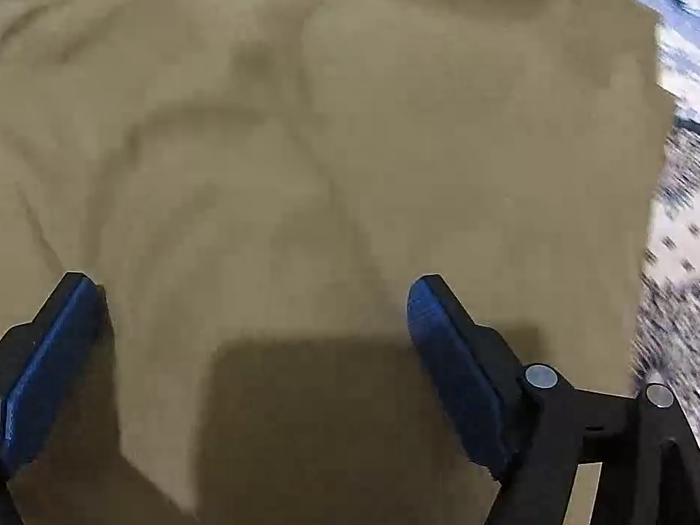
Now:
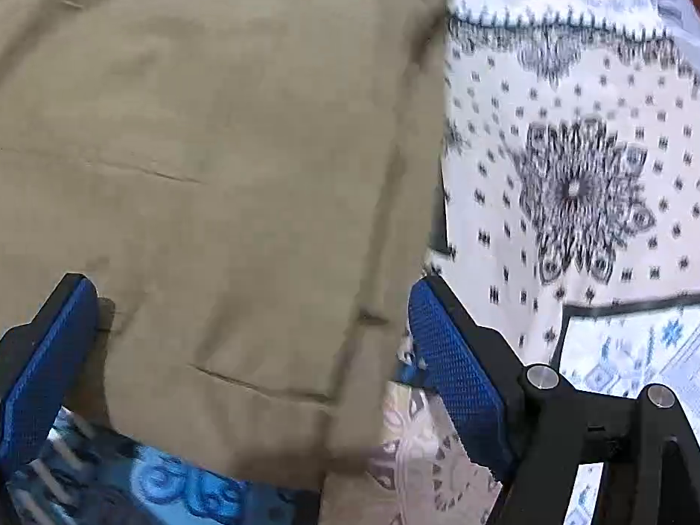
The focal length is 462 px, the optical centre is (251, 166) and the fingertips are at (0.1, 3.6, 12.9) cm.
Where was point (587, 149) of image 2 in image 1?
[686, 329]
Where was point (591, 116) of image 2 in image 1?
out of view
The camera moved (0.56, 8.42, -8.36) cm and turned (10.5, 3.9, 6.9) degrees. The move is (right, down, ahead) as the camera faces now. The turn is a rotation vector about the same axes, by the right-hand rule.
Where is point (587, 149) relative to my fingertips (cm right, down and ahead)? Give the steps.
In image 1: (686, 329)
Lens distortion: too large to triangulate
Depth by eye ~ 21.2 cm
Right of the camera ~ 19.2 cm
Down from the camera ~ -1.0 cm
From the fingertips = (right, down, depth) - fingertips = (19.2, -1.0, 21.2) - (0.1, 3.6, 12.9) = (19.1, -4.6, 8.3) cm
Between the fingers? no
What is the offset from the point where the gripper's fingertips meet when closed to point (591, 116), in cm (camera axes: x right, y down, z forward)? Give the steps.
In image 1: out of view, so can't triangulate
Depth by eye ~ 22.6 cm
Right of the camera ~ 20.9 cm
Down from the camera ~ -3.1 cm
From the fingertips = (right, down, depth) - fingertips = (20.9, -3.1, 22.6) - (0.1, 3.6, 12.9) = (20.8, -6.7, 9.7) cm
Between the fingers? no
